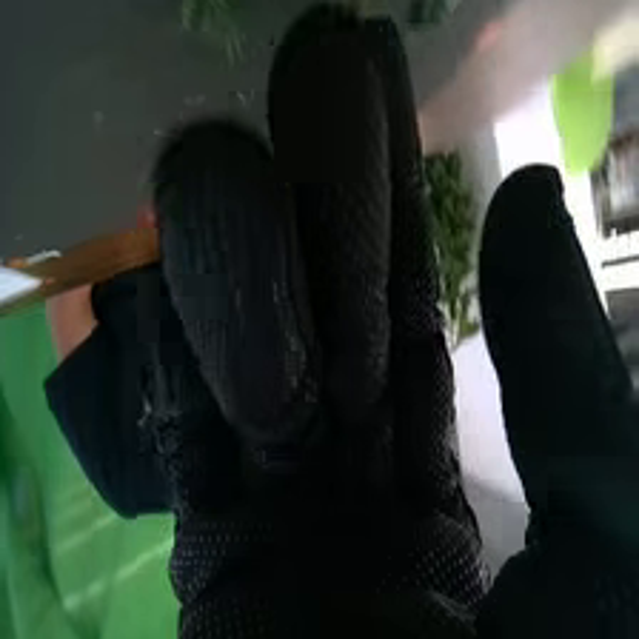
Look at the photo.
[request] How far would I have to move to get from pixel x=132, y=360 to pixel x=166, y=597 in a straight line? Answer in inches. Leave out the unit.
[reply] 30.8
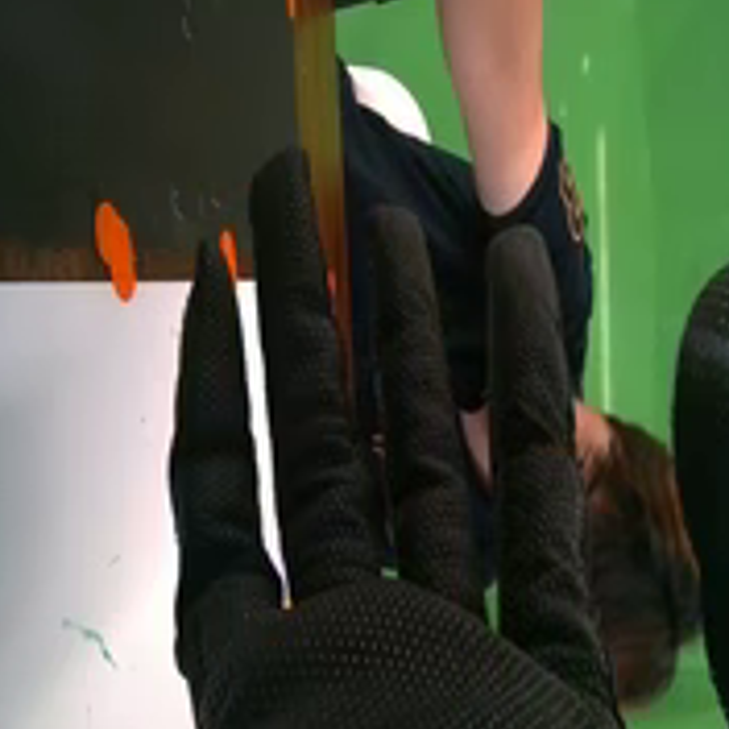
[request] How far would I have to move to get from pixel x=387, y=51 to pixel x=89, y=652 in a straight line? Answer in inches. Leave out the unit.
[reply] 51.7
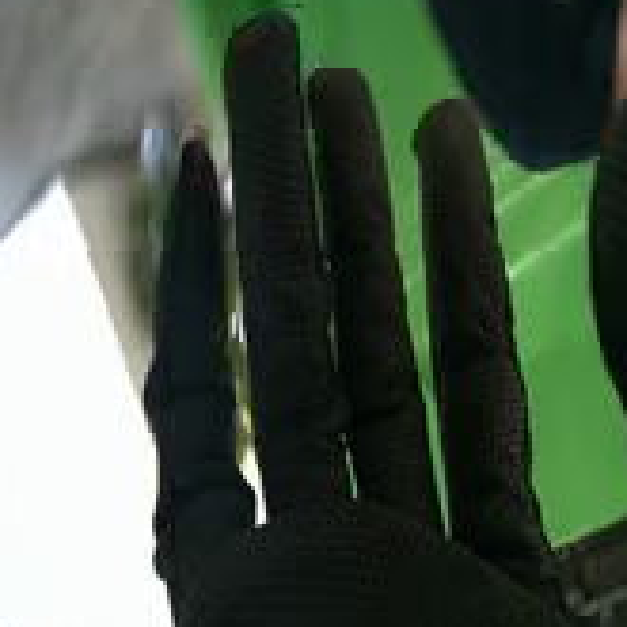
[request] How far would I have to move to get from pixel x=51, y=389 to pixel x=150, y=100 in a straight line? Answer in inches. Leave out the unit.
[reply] 49.3
